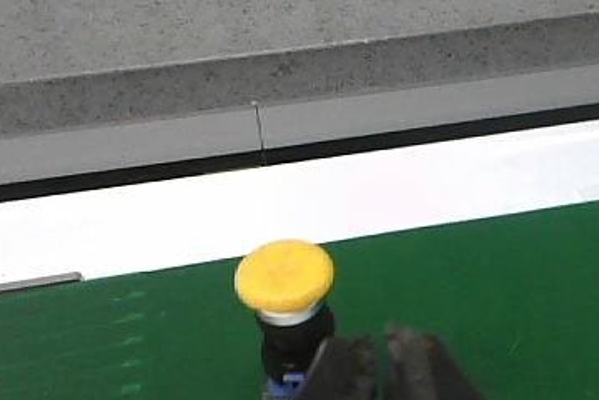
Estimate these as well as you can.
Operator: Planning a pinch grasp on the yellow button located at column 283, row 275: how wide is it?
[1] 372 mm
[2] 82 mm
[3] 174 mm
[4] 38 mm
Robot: [4]
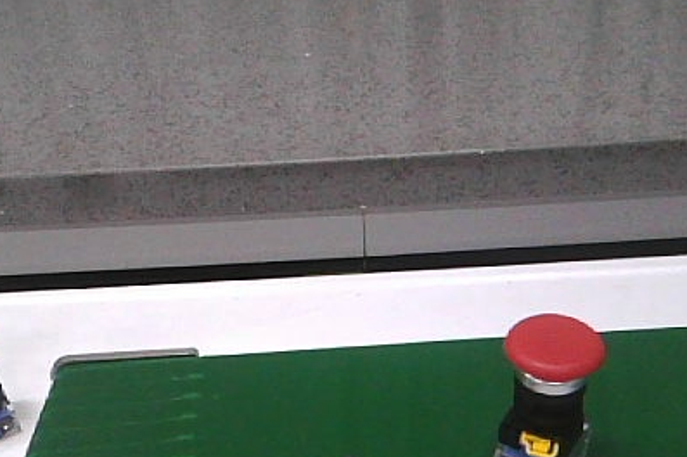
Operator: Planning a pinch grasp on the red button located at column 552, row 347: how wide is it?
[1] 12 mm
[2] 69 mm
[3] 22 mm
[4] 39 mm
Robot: [4]
